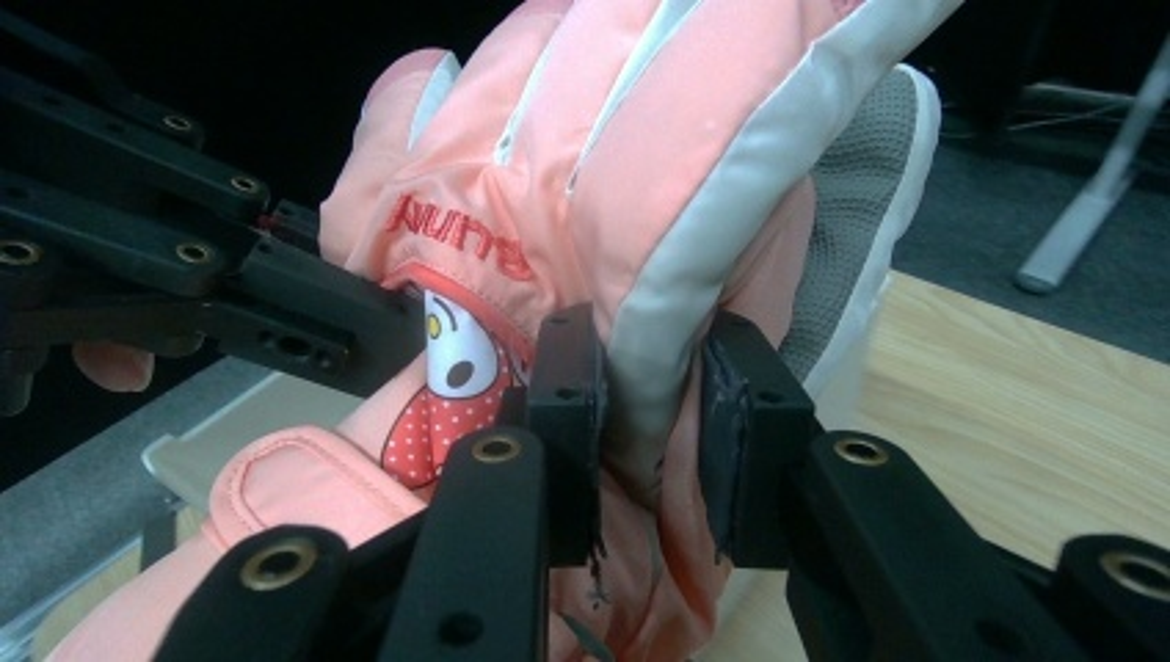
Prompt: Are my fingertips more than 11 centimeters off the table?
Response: yes

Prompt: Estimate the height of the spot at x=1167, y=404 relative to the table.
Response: It's 0.0 centimeters up.

